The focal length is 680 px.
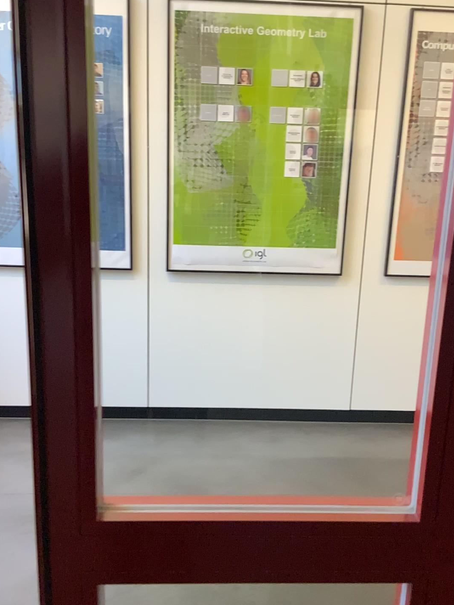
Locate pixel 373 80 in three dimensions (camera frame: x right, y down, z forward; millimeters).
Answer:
(711, -1084, 3292)

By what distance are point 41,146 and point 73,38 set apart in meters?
0.12

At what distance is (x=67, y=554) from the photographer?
33.4 inches

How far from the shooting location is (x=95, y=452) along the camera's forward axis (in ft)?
5.30

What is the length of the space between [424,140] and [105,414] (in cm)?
215

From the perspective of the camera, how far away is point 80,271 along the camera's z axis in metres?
0.76

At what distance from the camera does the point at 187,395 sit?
3.67 metres

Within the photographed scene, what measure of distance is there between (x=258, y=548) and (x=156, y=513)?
0.14 m

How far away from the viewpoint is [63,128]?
28.2 inches

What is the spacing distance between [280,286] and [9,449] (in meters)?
1.57

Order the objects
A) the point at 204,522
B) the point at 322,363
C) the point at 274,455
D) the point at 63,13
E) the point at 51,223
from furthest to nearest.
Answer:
1. the point at 322,363
2. the point at 274,455
3. the point at 204,522
4. the point at 51,223
5. the point at 63,13

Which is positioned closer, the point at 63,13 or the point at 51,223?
the point at 63,13

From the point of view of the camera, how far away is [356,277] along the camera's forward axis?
11.6 ft

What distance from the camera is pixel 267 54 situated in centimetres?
325

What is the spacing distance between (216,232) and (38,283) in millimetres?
2671

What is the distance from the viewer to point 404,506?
2.92ft

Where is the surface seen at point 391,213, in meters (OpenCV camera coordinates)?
(0.85, -0.46, 3.47)

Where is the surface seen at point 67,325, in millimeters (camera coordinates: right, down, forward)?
(-181, 26, 773)

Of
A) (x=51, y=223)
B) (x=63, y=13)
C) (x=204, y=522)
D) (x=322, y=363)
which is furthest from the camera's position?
(x=322, y=363)

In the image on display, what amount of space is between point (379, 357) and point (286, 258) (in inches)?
30.4

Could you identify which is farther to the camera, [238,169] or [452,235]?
[238,169]

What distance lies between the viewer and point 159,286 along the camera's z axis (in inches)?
134

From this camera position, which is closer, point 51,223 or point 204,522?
point 51,223
